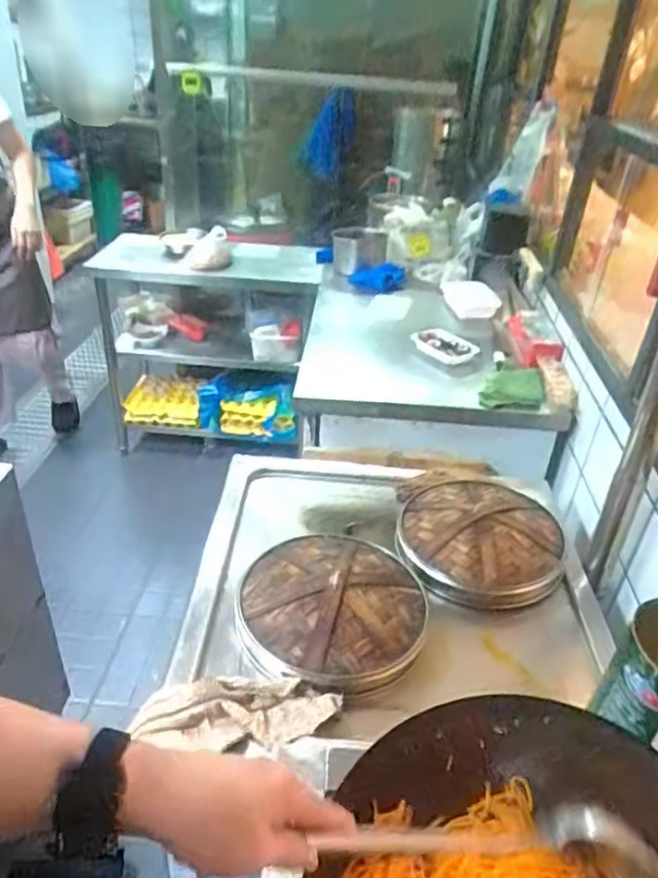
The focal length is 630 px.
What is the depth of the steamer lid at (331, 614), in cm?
93.8
